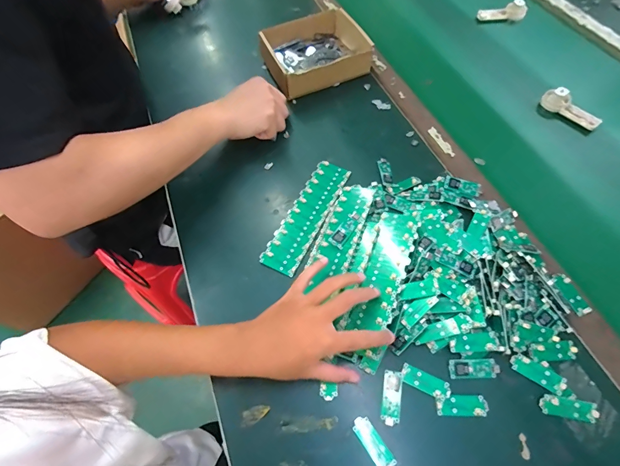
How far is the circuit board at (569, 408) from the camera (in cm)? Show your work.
Endpoints: (539, 402), (599, 414)
True size: about 6.3 cm
Size in the image = sqrt((599 - 539)^2 + (414 - 402)^2) = 61 px
Focal length: about 330 px
Depth = focal length * true size / size in the image = 330 * 6.3 / 61 = 34.1 cm
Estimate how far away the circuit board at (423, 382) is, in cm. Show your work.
Endpoints: (401, 371), (450, 394)
True size: about 5.8 cm
Size in the image = sqrt((450 - 401)^2 + (394 - 371)^2) = 54 px
Depth = focal length * true size / size in the image = 330 * 5.8 / 54 = 35.4 cm
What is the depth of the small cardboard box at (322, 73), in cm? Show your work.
Endpoints: (267, 69), (368, 36)
True size: about 19.4 cm
Size in the image = sqrt((368 - 267)^2 + (69 - 36)^2) = 106 px
Depth = focal length * true size / size in the image = 330 * 19.4 / 106 = 60.4 cm
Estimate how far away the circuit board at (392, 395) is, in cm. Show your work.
Endpoints: (394, 371), (389, 426)
True size: about 5.8 cm
Size in the image = sqrt((394 - 389)^2 + (426 - 371)^2) = 55 px
Depth = focal length * true size / size in the image = 330 * 5.8 / 55 = 34.8 cm
